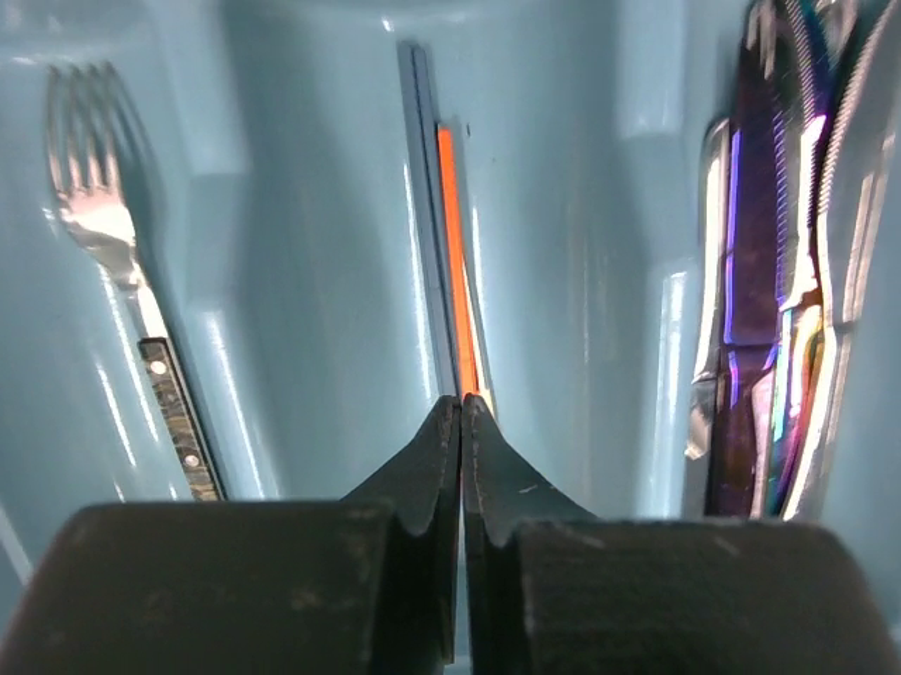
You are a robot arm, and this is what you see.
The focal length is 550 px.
[request] How far is the thin orange chopstick from where the picture was taken? Round it. Don't use digits.
[reply] Nineteen centimetres
[request] pointing line of jaws within 5 centimetres of the thin orange chopstick
[reply] Yes
